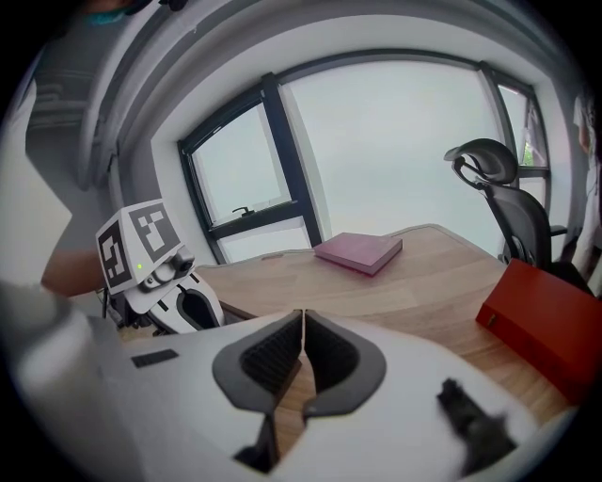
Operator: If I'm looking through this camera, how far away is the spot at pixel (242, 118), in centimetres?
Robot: 77.5
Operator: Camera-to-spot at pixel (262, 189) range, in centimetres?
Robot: 96.3
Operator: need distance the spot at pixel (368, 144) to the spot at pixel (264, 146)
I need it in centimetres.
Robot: 66.4
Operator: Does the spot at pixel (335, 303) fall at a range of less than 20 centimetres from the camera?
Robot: No
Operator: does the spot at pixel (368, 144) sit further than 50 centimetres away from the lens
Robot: Yes
